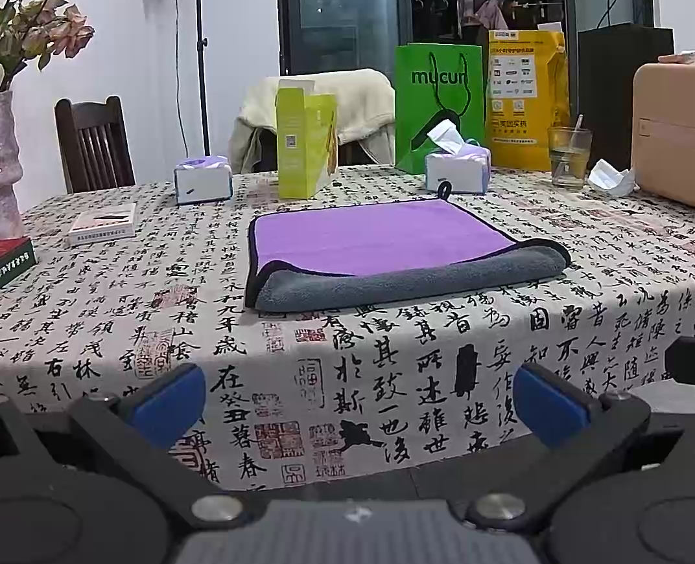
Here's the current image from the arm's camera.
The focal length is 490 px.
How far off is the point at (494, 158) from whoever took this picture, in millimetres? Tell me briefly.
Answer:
Close to 1008 millimeters.
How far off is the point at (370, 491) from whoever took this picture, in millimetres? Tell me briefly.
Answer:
Close to 381 millimeters.
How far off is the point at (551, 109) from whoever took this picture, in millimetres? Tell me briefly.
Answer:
Close to 906 millimeters.
